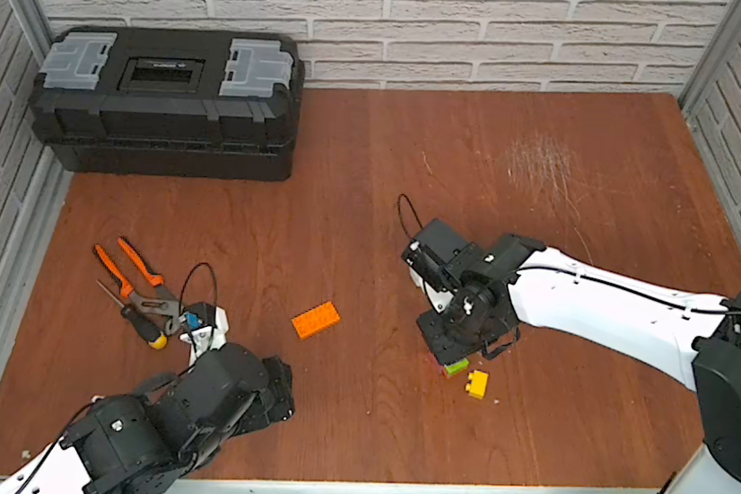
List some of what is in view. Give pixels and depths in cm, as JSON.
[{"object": "black plastic toolbox", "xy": [172, 101], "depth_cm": 98.4}, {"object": "orange lego brick", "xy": [324, 315], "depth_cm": 94.7}]
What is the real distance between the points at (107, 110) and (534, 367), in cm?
72.9
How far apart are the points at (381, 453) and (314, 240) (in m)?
0.334
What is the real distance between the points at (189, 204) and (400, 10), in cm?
48.8
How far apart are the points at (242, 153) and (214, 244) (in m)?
0.154
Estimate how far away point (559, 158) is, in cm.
114.6
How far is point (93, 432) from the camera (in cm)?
54.4
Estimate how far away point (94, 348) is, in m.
0.922
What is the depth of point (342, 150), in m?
1.161
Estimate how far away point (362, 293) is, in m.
0.981
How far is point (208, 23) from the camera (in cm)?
114.2
